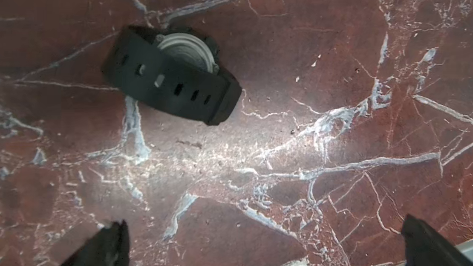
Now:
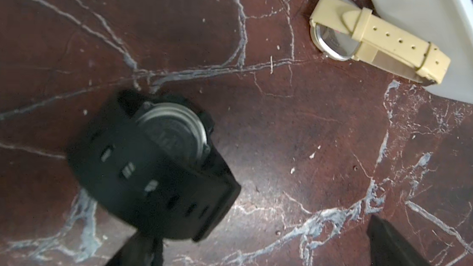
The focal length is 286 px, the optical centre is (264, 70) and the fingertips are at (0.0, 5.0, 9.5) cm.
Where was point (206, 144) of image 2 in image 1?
[214, 63]
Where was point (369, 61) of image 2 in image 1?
out of view
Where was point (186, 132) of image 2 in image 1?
[194, 52]
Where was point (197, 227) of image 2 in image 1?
[207, 112]
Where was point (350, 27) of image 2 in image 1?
out of view
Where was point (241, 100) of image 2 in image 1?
[240, 25]
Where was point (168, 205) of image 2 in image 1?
[176, 92]
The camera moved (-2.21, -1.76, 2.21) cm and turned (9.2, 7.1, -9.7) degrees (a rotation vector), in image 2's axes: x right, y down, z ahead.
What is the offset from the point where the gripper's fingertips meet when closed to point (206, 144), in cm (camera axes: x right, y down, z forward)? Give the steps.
In image 1: (214, 63)
Lens distortion: small, but non-square pixels can throw off triangulation
Depth ≈ 13.7 cm
Right of the camera ≈ -2.8 cm
Down from the camera ≈ 3.3 cm
Offset = (right, down, depth) - fingertips = (-2.8, 3.3, 13.7) - (0.0, 5.0, 9.5) = (-2.8, -1.7, 4.2) cm
Would the fingertips close on that exact spot? no
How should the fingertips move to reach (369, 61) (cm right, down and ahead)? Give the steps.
In image 1: out of view, so can't triangulate
Depth ≈ 17.4 cm
Right of the camera = (x - centre x) * depth / focal length = (369 - 264) * 17.4 / 286 = 6.4 cm
Down from the camera = (y - centre y) * depth / focal length = (61 - 70) * 17.4 / 286 = -0.5 cm
Offset = (right, down, depth) - fingertips = (6.4, -0.5, 17.4) - (0.0, 5.0, 9.5) = (6.4, -5.5, 7.9) cm
Would the fingertips close on that exact spot? no
